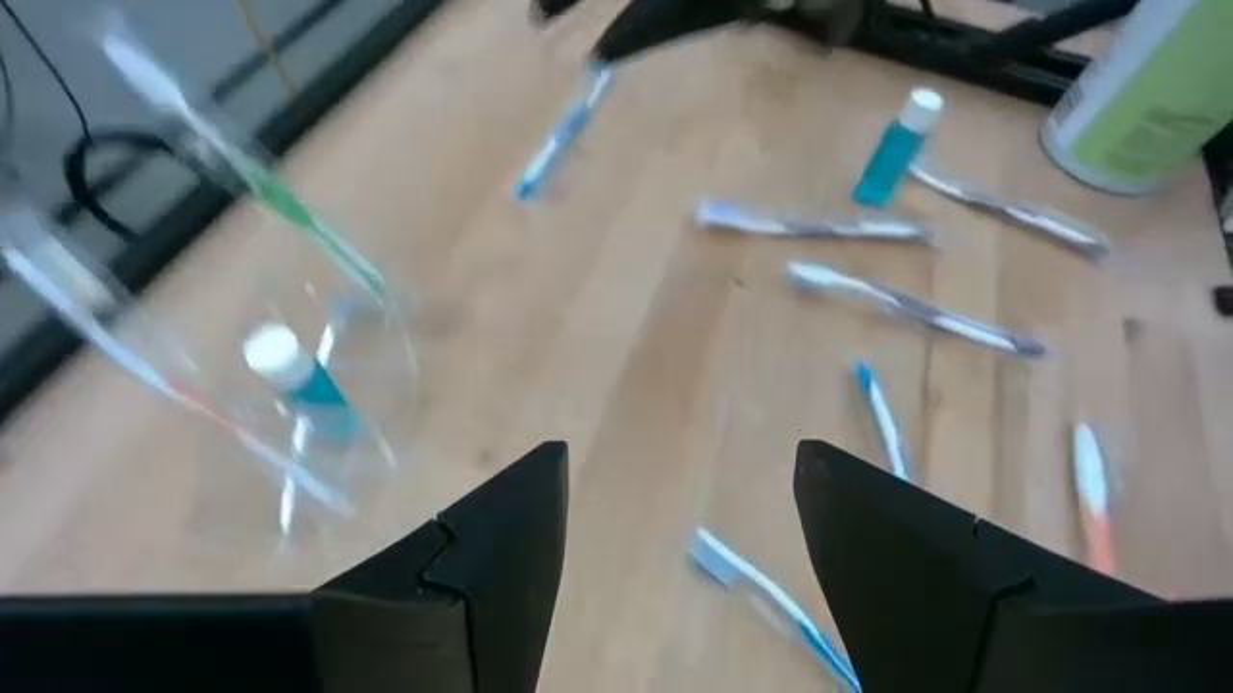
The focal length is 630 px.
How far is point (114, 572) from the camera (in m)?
0.305
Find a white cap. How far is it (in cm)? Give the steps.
Pixel: (280, 362)
Opposite edges: (253, 332), (303, 382)
Size in the image = sqrt((303 - 253)^2 + (382 - 332)^2) = 71 px
Actual size ≈ 3.1 cm
Depth = focal length * actual size / size in the image = 630 * 3.1 / 71 = 27.5 cm
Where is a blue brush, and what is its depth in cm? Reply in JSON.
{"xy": [717, 559], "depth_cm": 33.3}
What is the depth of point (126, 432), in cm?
34.3
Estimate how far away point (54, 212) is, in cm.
145.6
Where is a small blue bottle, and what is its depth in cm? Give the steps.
Pixel: (906, 133)
Opposite edges: (865, 204), (931, 91)
Size in the image = sqrt((931 - 865)^2 + (204 - 91)^2) = 131 px
Actual size ≈ 9.1 cm
Depth = focal length * actual size / size in the image = 630 * 9.1 / 131 = 43.8 cm
